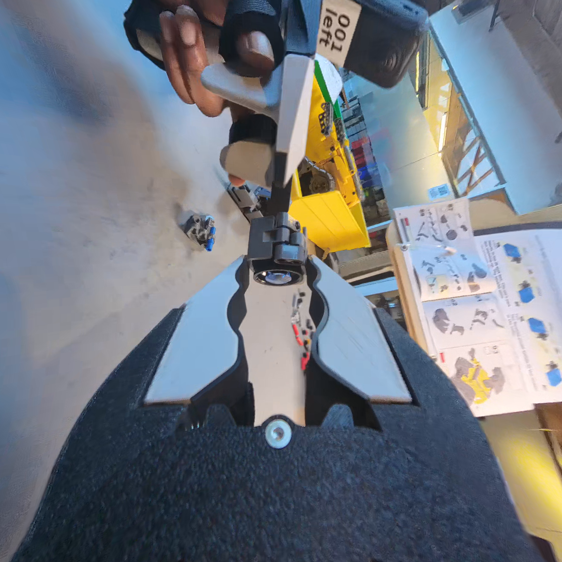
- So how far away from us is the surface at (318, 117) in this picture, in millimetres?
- around 428 millimetres
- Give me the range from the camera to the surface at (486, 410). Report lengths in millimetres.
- around 366 millimetres
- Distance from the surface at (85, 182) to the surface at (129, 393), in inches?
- around 5.4 inches
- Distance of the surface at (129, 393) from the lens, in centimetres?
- around 6.3 centimetres
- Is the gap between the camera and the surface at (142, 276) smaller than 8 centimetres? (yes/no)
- no
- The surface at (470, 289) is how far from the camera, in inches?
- around 15.7 inches
